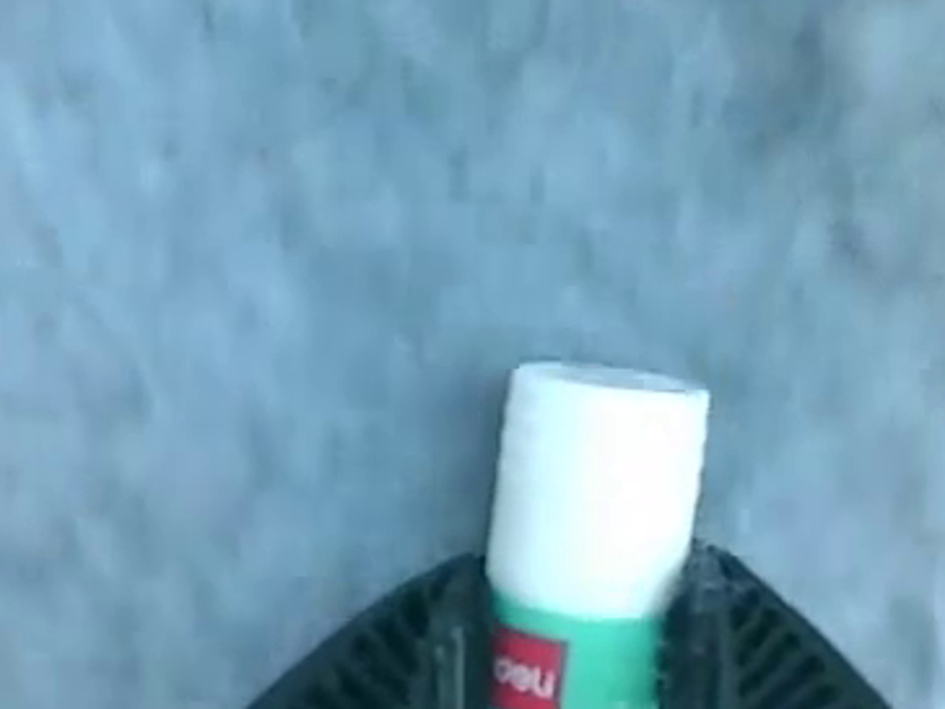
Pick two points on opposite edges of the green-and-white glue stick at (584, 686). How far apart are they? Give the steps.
True span ≈ 1.6 cm
Opposite edges: (494, 675), (654, 695)
Span in the image = √((654 - 494)² + (695 - 675)²) = 161 px
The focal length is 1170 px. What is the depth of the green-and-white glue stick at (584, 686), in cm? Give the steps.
Distance = focal length · true span / span in the image = 1170 · 1.6 / 161 = 11.6 cm
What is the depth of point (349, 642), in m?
0.106
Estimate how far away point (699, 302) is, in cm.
12.0
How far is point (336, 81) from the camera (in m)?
0.115
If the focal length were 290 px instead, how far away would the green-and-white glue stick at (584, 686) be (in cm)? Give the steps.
Distance = focal length · true span / span in the image = 290 · 1.6 / 161 = 2.9 cm
